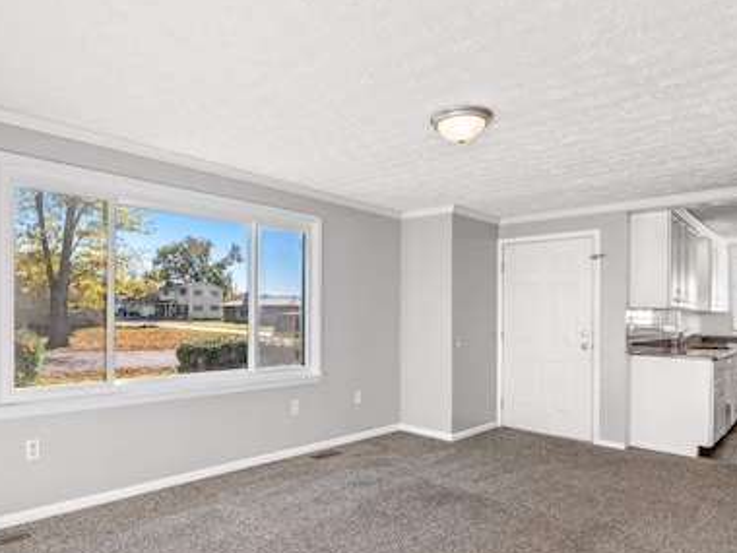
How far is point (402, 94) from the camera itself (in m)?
2.70

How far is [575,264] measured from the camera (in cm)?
551

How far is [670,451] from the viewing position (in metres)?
5.00

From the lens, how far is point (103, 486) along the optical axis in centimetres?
315

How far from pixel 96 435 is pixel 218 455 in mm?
960

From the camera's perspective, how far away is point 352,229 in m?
5.03

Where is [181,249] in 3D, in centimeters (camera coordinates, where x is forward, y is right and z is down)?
(380, -136, -19)

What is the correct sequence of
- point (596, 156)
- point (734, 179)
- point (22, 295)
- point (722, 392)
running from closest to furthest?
1. point (22, 295)
2. point (596, 156)
3. point (734, 179)
4. point (722, 392)

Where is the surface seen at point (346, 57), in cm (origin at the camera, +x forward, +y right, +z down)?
(231, -11, -90)

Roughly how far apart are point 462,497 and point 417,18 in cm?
285

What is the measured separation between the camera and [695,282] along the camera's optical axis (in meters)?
6.07

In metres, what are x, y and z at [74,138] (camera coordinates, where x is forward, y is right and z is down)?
(3.11, -1.75, -0.81)

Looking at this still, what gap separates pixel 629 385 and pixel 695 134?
104 inches

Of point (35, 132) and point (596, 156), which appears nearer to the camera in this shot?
point (35, 132)

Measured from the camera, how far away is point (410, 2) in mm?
1945

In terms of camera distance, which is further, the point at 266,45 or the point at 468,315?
the point at 468,315

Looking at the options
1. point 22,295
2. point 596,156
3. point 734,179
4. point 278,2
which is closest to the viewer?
point 278,2

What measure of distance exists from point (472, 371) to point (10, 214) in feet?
13.7

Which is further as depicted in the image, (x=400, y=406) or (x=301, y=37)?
(x=400, y=406)

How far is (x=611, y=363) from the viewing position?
5.22 metres

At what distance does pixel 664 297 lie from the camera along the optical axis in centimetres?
515

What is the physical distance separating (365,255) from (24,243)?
9.64 ft

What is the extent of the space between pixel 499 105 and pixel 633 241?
3.10m
